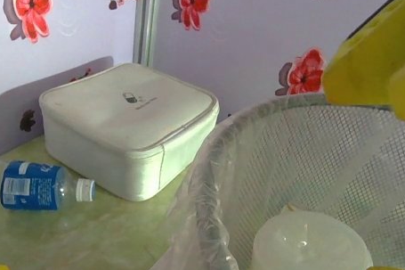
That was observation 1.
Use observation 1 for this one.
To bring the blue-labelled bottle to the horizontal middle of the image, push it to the right.
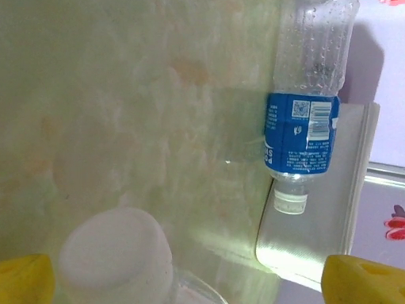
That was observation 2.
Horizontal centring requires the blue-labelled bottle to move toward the left.
